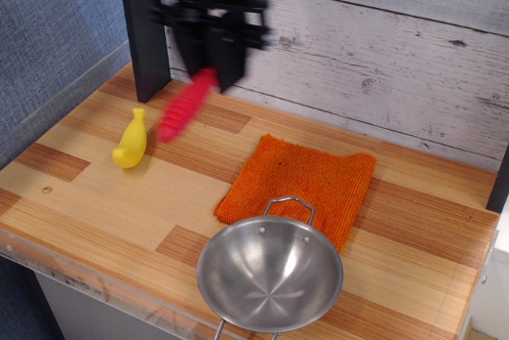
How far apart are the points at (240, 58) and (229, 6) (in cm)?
5.3
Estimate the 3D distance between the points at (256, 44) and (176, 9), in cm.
6.7
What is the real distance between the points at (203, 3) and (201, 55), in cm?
5.3
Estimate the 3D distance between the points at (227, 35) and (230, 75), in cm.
3.6
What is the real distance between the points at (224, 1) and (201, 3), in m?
0.016
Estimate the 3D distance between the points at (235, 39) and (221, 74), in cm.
2.7
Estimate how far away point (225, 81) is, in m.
0.403
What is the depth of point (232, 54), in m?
0.404
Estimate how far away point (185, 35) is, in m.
0.401
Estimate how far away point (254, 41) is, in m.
0.373
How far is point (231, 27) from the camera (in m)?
0.379
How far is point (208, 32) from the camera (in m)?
0.380
